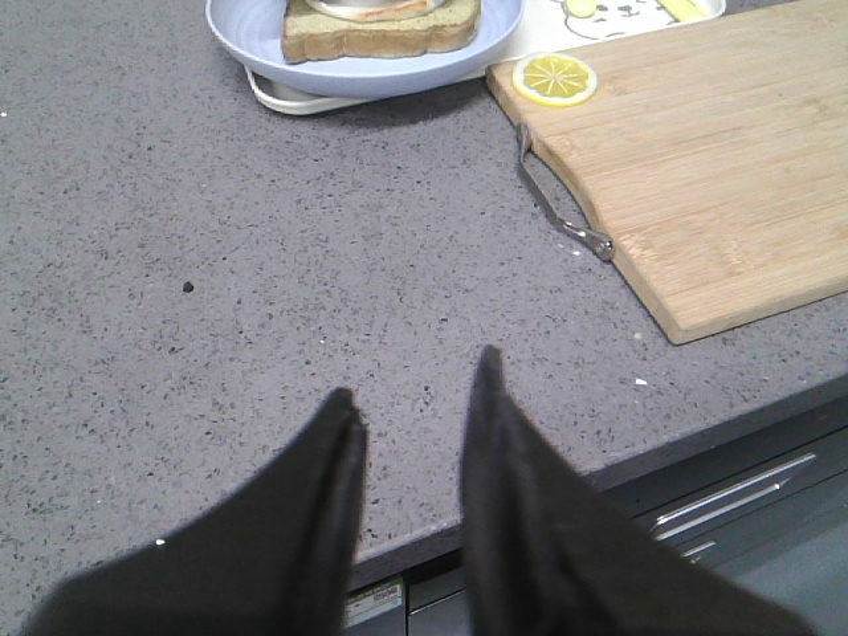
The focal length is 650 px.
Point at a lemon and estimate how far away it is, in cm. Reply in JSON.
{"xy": [549, 78], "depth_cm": 43.7}
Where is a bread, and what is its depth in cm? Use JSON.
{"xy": [313, 36], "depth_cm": 43.9}
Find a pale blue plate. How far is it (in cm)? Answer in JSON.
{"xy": [245, 25], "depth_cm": 47.6}
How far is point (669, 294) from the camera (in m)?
0.330
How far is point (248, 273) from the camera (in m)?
0.357
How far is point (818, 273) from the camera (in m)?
0.341
